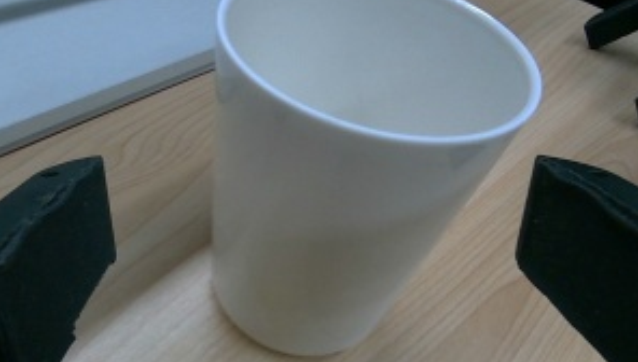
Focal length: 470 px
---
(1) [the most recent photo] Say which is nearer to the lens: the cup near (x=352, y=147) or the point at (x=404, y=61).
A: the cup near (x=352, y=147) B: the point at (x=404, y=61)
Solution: A
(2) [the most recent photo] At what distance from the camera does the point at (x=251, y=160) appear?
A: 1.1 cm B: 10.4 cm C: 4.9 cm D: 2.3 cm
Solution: B
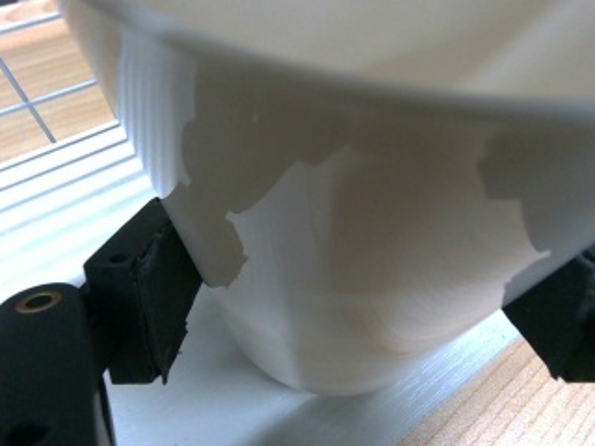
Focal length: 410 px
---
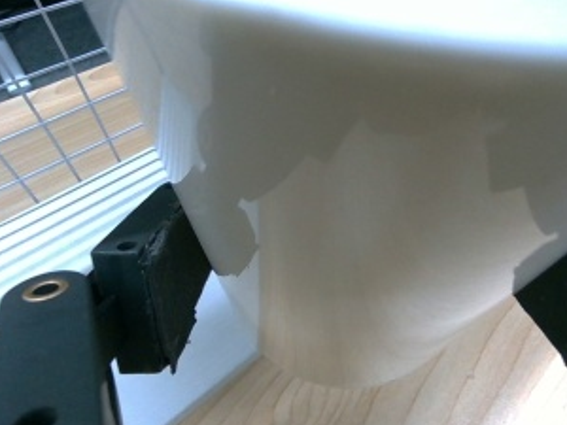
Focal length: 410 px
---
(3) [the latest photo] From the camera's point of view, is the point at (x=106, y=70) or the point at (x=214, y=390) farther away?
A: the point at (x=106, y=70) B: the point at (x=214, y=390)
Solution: A
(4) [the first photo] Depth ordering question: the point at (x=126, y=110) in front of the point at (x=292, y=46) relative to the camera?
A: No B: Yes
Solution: A
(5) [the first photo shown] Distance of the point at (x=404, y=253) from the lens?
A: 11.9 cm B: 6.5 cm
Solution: A
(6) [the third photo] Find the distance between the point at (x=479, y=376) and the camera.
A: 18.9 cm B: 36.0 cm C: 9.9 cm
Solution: A
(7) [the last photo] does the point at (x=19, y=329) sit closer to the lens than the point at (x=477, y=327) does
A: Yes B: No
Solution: A
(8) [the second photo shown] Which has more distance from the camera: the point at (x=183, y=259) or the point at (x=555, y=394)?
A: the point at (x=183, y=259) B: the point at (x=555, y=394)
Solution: B
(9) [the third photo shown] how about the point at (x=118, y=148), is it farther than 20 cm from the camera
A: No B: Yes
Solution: B
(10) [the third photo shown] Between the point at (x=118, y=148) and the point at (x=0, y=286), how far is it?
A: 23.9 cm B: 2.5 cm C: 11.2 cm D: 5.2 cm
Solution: C
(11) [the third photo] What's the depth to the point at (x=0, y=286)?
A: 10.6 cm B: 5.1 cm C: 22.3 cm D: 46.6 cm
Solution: C
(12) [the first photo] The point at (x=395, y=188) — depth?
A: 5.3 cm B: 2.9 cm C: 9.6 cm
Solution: C
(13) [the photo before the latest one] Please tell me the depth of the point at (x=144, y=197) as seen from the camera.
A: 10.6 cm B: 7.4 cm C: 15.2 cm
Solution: C
